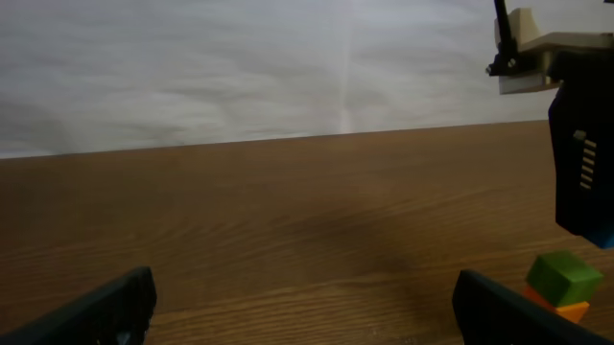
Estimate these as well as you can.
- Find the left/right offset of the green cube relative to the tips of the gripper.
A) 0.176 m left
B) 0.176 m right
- B)
